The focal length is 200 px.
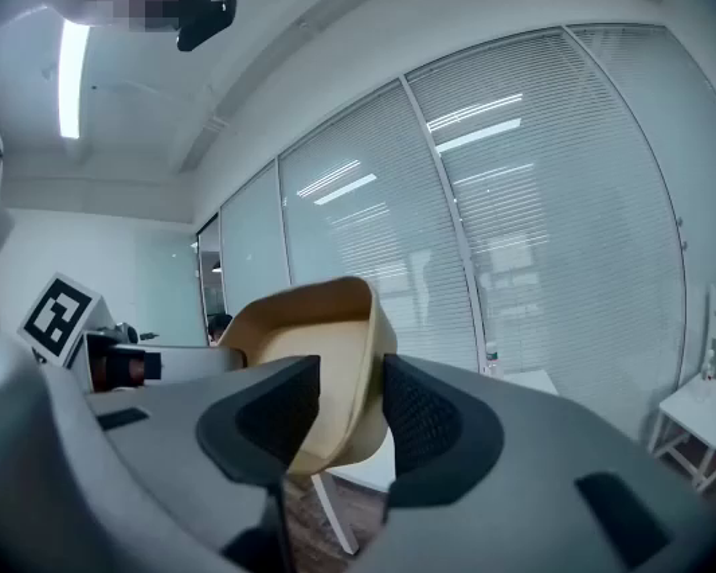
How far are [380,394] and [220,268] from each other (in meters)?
2.307

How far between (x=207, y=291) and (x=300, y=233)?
2046mm

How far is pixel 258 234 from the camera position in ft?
4.870

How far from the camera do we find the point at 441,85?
0.706m

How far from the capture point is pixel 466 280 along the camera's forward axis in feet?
2.615

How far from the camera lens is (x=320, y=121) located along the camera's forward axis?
3.439 ft

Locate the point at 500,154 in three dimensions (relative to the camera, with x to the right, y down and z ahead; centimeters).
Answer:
(62.3, -55.2, 65.8)

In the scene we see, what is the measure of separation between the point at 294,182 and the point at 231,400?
1.458 metres

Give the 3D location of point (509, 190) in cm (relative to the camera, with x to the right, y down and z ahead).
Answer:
(63.7, -38.1, 67.0)

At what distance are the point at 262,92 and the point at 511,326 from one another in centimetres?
267.3

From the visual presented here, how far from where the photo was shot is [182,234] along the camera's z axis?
2.207 m

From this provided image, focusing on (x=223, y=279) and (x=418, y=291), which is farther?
(x=223, y=279)

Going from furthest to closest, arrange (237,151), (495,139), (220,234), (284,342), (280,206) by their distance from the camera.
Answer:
1. (220,234)
2. (237,151)
3. (280,206)
4. (495,139)
5. (284,342)

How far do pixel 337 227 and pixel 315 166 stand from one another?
470 mm

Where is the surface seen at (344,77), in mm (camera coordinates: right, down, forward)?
(-84, -1373, 932)

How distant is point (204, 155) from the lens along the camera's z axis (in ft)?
6.683

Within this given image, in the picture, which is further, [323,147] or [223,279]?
[223,279]

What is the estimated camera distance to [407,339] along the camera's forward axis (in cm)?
97.6

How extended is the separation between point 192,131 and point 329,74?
1833 millimetres

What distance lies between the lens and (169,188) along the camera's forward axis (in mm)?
2003

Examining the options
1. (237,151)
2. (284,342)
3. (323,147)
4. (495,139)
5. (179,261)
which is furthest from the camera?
(179,261)

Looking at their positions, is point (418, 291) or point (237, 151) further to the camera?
point (237, 151)

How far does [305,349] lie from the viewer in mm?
166
